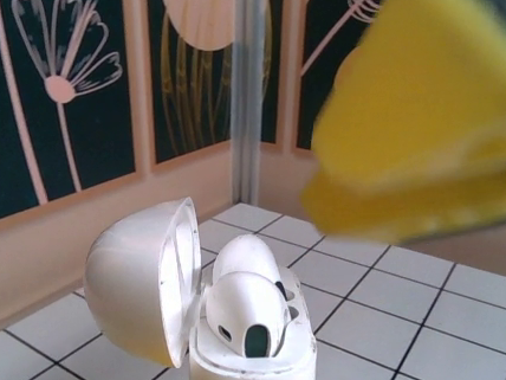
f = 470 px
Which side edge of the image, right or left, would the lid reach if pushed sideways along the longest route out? right
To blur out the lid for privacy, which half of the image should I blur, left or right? left
